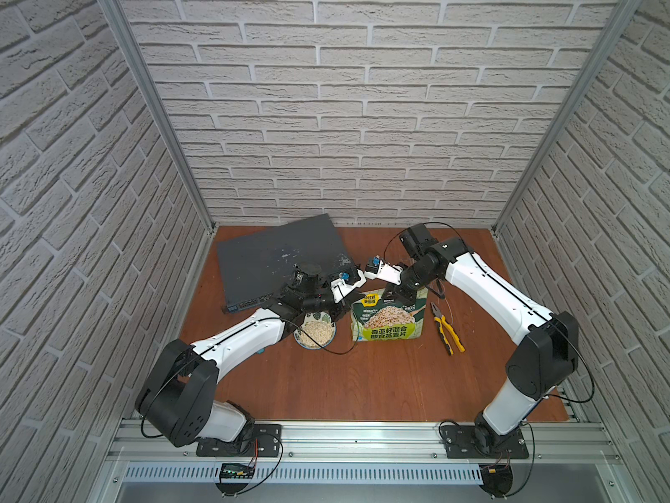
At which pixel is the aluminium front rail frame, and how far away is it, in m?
(394, 445), 0.771 m
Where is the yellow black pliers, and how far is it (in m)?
(441, 320), 0.954 m
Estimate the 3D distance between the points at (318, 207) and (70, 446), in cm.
94.9
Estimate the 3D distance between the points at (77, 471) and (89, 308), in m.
0.34
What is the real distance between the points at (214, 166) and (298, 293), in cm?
66.2
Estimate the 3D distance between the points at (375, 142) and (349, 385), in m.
0.75
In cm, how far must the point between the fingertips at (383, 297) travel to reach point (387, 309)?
4.5
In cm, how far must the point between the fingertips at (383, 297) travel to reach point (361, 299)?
6.5
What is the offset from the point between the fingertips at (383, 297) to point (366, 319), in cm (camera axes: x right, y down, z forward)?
-4.7, 6.2, 1.5
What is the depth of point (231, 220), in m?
1.26
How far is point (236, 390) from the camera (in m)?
0.84
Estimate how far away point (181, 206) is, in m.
1.07
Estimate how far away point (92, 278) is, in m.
0.67
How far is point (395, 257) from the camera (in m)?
1.14
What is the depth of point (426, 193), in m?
1.15
